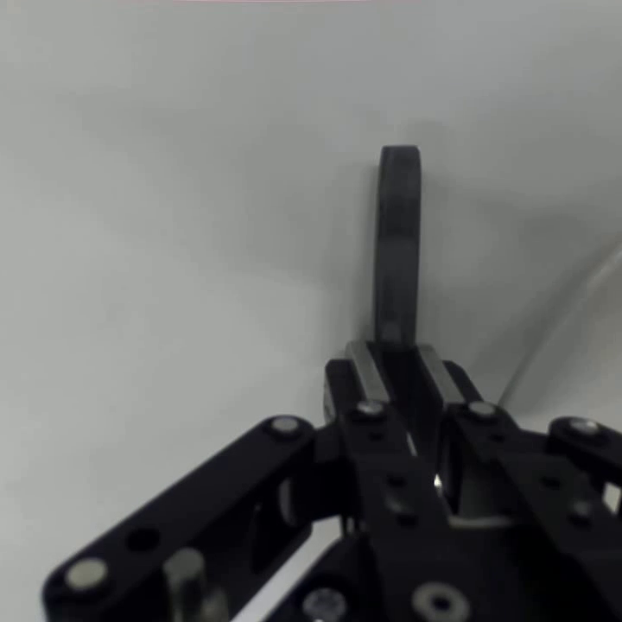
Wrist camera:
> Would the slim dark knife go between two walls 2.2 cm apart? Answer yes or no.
Yes.
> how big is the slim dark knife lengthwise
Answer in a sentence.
Lengthwise, the slim dark knife comes in at around 5.3 cm.
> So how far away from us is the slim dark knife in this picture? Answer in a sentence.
Looking through the camera, the slim dark knife is about 15.6 cm away.
